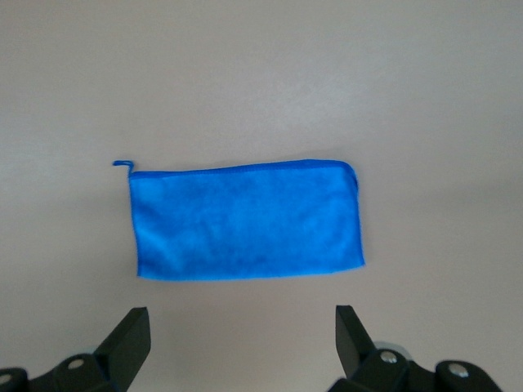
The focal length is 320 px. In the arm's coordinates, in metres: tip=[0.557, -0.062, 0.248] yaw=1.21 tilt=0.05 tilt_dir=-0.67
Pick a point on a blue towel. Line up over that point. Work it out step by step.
Blue towel: pixel (246, 221)
Where the gripper would land: (255, 213)
Gap right in the picture: about -0.013 m
Gap up in the picture: about -0.011 m
Picture right, in the arm's axes = (cos(yaw), sin(yaw)) = (cos(1.21), sin(1.21)) = (0.353, 0.936)
Picture up, in the arm's axes = (-sin(yaw), cos(yaw)) = (-0.936, 0.353)
Move = gap right * picture right + gap up * picture up = -0.013 * (0.353, 0.936) + (-0.011) * (-0.936, 0.353) = (0.006, -0.016) m
Goal = tip + move = (0.557, -0.062) + (0.006, -0.016) = (0.563, -0.078) m
Length of the move = sqrt(0.006^2 + (-0.016)^2) = 0.017 m
Already lined up (within 0.02 m)? 0.017 < 0.02, so yes
